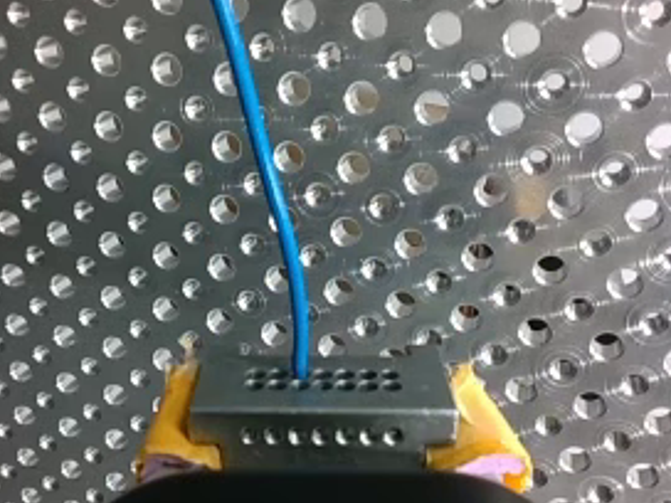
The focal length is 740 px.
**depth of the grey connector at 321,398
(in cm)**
Roughly 11.4 cm.

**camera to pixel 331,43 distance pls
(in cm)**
Roughly 21.0 cm.

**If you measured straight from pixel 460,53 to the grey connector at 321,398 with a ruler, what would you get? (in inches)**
About 4.7 in, straight-line.

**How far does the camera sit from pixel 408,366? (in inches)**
Its depth is about 4.8 in.

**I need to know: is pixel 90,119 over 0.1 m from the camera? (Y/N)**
Y

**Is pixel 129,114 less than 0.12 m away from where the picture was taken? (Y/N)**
N

